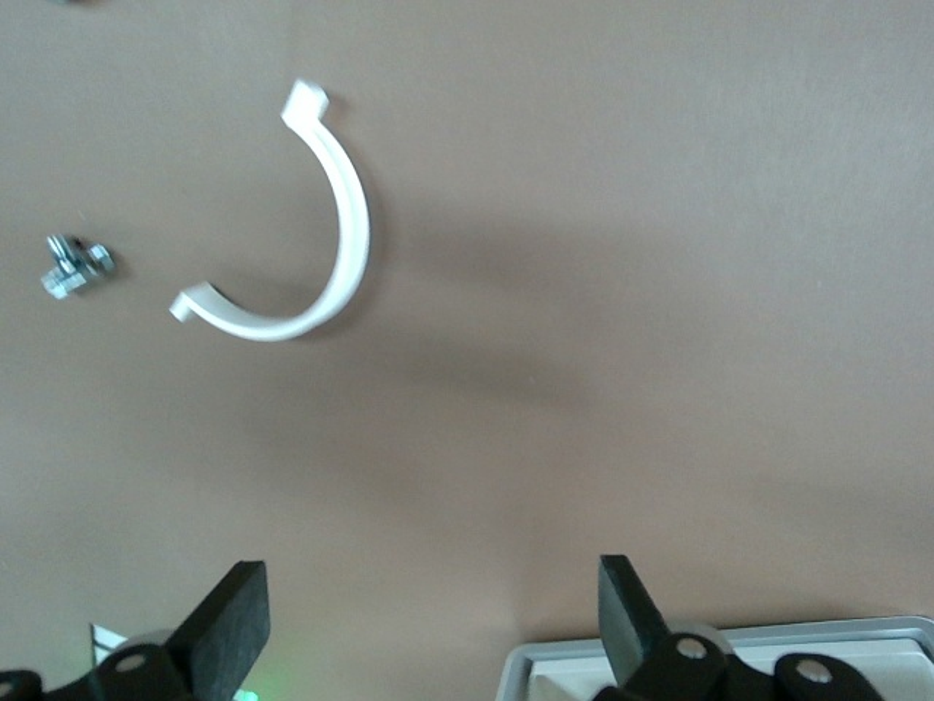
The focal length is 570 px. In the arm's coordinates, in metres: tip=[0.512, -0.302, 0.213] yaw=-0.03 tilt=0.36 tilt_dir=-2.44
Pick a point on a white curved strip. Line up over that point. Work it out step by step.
White curved strip: at (307, 105)
Going straight down, the gripper lands at: (546, 347)
Error right in the image ~ -0.151 m
Error up in the image ~ 0.149 m
Image right, in the arm's axes = (cos(yaw), sin(yaw)) = (cos(-0.03), sin(-0.03)) = (1.000, -0.030)
Image up, in the arm's axes = (-sin(yaw), cos(yaw)) = (0.030, 1.000)
Move = error right * image right + error up * image up = -0.151 * (1.000, -0.030) + 0.149 * (0.030, 1.000) = (-0.147, 0.154) m
New position = tip + move = (0.512, -0.302) + (-0.147, 0.154) = (0.365, -0.148) m
Length of the move = sqrt((-0.147)**2 + 0.154**2) = 0.213 m
Lined up before moving (within 0.02 m)? 0.213 >= 0.02, so no
